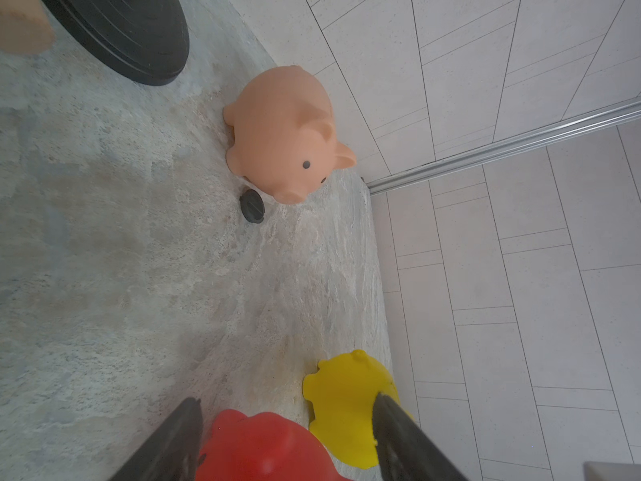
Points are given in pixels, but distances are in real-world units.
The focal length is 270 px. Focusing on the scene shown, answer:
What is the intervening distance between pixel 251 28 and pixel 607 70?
66.5 centimetres

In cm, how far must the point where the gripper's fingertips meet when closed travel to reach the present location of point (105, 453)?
12.0

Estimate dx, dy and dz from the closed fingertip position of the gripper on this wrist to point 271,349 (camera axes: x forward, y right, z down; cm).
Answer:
(17.7, -4.1, 5.2)

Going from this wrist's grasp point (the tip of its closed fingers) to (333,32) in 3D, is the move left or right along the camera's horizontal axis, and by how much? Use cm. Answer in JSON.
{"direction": "right", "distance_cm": 2.8}

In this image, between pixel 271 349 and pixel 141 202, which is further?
pixel 271 349

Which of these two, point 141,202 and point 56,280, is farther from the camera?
point 141,202

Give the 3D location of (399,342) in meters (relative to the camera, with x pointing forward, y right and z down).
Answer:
(0.797, 0.222, 0.280)

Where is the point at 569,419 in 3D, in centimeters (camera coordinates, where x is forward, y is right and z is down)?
(63.1, 53.2, 36.4)

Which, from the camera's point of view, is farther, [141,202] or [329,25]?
[329,25]

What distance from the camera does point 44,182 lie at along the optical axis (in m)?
0.124

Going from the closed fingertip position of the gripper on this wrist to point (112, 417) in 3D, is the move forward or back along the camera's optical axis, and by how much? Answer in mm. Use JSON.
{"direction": "forward", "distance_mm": 39}

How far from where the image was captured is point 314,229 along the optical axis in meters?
0.423

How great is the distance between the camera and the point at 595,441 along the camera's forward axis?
2.002 feet

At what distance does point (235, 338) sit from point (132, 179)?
5.60 inches

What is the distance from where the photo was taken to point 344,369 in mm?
311

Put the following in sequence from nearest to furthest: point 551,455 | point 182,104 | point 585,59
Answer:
point 182,104, point 585,59, point 551,455

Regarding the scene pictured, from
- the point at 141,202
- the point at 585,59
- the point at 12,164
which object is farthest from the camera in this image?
the point at 585,59

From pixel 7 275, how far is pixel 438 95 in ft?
2.192

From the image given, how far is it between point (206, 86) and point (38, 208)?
0.609ft

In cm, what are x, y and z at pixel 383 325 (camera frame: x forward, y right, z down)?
(72.4, 16.1, 21.2)

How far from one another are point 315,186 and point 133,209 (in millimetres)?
159

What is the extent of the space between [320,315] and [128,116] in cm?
31.2

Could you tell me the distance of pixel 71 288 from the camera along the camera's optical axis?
12.6 centimetres

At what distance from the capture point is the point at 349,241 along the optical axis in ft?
1.898

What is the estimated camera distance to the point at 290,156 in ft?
0.767

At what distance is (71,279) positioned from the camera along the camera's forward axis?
0.414 feet

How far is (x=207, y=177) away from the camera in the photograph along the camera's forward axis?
23.2 cm
